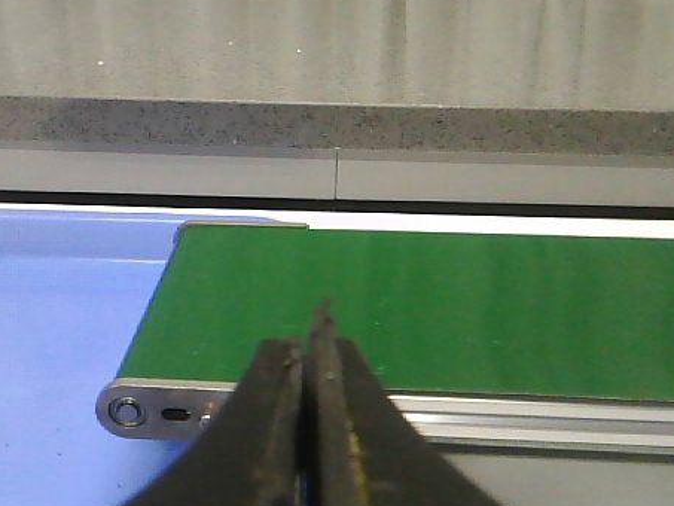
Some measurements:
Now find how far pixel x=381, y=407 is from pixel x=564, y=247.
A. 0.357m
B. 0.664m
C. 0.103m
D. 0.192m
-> A.
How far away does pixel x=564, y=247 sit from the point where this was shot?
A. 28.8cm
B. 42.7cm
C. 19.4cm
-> B.
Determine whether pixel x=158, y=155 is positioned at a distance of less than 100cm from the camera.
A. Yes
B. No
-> A.
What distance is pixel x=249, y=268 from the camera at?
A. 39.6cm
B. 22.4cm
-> A.
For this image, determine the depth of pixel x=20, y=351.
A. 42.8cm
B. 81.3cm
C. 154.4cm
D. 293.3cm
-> A.
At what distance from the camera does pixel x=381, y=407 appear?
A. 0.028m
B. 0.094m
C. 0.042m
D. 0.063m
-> B.
